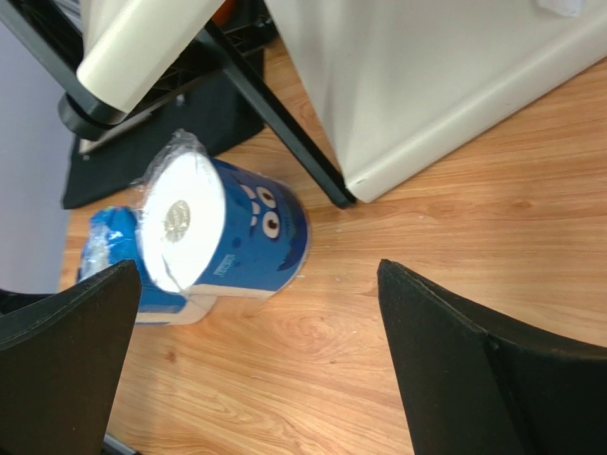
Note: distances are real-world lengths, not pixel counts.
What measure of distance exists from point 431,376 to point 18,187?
770 millimetres

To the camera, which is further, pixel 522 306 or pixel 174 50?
pixel 522 306

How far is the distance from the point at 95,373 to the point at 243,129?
1.097ft

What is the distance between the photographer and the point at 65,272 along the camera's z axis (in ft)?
2.173

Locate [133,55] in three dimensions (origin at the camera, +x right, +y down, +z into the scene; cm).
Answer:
(-6.7, -6.8, 15.3)

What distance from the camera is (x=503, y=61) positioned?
26.5cm

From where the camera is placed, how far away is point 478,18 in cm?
28.1

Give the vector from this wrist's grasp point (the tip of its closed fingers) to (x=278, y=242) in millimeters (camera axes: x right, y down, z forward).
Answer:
(-3, -5, 176)

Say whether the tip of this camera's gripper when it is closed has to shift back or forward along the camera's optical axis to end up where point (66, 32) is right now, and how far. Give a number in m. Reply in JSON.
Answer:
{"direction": "forward", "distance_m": 0.026}

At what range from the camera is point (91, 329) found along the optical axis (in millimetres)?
105

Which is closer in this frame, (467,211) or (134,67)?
(134,67)

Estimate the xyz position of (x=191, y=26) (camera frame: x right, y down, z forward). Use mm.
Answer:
(-43, -78, 152)

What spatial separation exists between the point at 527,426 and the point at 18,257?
2.575 feet

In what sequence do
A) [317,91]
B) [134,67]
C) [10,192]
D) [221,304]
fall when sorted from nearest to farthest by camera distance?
[134,67] < [317,91] < [221,304] < [10,192]

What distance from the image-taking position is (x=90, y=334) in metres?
0.103

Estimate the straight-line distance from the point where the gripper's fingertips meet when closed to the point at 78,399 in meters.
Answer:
0.070

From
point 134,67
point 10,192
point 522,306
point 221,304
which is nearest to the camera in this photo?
point 134,67

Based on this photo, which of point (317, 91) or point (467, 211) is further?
point (317, 91)

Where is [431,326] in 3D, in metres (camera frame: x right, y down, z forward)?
(0.031, 0.024, 0.104)

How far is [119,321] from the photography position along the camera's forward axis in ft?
0.410

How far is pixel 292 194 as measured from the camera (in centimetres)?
37.1

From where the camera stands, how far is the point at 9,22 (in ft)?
0.558

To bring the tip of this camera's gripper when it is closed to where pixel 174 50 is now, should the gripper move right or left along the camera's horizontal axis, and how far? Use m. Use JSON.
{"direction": "left", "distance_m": 0.034}

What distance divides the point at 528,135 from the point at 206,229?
0.220m

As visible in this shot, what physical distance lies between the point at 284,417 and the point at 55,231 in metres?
0.579

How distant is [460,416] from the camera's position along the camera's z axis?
9.0 cm

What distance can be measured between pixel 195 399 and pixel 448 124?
34.8 cm
